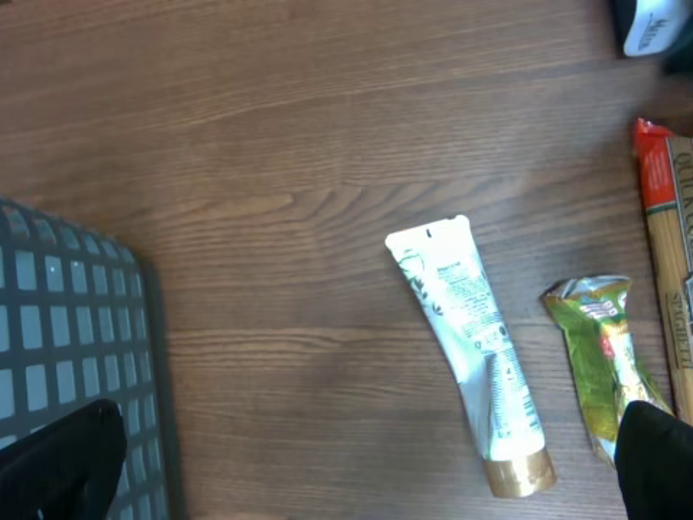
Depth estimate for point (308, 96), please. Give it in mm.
444mm.
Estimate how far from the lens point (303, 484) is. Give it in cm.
40.5cm.
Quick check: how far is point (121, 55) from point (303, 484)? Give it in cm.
46.7cm.
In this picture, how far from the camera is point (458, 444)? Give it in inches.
14.9in.
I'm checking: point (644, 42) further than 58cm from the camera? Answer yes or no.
No.
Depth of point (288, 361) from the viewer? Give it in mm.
420mm.
